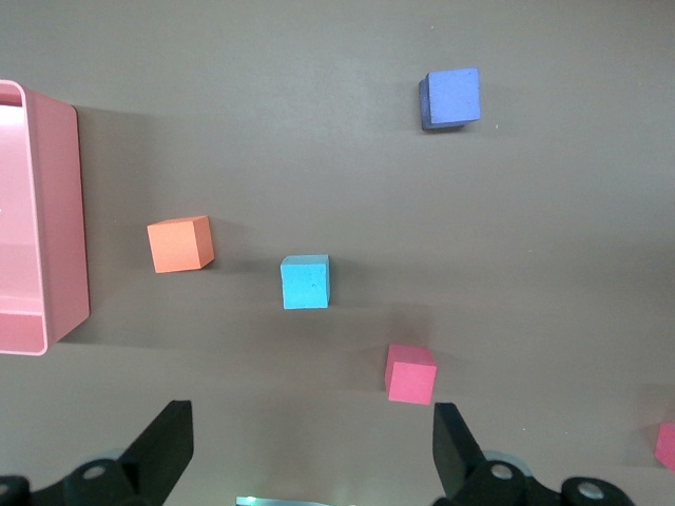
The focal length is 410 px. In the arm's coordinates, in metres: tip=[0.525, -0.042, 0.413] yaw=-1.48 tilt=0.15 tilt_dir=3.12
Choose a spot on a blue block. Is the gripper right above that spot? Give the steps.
Blue block: pixel (306, 273)
Where the gripper would land: (338, 231)
Offset right in the picture ≈ -0.040 m
Offset up in the picture ≈ -0.042 m
Picture right, in the arm's axes = (cos(yaw), sin(yaw)) = (cos(-1.48), sin(-1.48)) = (0.091, -0.996)
Picture up, in the arm's axes = (-sin(yaw), cos(yaw)) = (0.996, 0.091)
Move = offset right × picture right + offset up × picture up = -0.040 × (0.091, -0.996) + (-0.042) × (0.996, 0.091) = (-0.045, 0.036) m
Target = tip + move = (0.525, -0.042) + (-0.045, 0.036) = (0.480, -0.006) m
Distance to move = √((-0.045)² + 0.036²) = 0.058 m
Lined up (within 0.02 m)? 0.058 ≥ 0.02, so no
